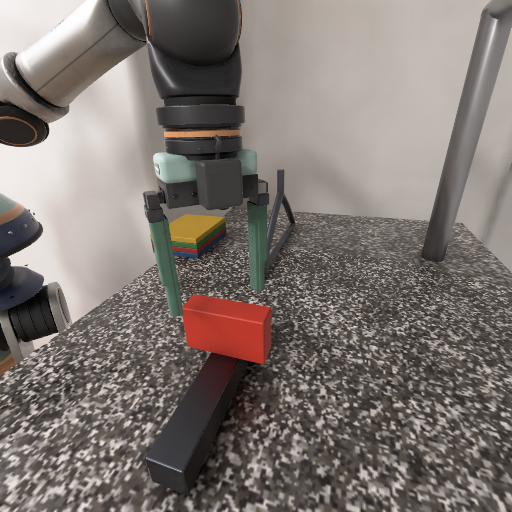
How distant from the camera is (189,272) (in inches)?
22.69

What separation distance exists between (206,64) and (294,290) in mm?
377

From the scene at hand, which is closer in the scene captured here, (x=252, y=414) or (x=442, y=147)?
(x=252, y=414)

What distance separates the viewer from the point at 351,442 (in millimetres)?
266

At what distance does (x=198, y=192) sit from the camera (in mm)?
226

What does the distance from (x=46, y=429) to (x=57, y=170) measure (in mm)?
824

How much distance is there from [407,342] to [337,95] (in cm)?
101.8

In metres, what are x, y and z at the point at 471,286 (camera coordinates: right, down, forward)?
(0.384, 0.054, 0.503)

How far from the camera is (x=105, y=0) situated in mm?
375

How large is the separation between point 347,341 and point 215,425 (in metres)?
0.206

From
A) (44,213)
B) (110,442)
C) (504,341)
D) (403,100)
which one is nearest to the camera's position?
(110,442)

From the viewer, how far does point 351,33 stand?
0.993m

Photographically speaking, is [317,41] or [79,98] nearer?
[79,98]

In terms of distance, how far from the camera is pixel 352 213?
124.9 cm

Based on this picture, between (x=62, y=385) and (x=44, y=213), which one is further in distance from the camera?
(x=44, y=213)

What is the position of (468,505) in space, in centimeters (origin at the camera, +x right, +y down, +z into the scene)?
(16.6, 19.5, 22.1)

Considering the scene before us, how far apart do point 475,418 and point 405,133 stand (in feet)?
3.472

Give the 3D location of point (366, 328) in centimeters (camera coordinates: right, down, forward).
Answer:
(16.0, 10.5, 41.0)

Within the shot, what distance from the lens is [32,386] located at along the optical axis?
1.091 ft

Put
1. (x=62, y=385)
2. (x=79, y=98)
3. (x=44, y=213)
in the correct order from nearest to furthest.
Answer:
(x=62, y=385) → (x=79, y=98) → (x=44, y=213)

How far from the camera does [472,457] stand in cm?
25.2

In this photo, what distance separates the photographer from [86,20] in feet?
1.248

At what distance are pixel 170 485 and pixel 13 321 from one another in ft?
2.058
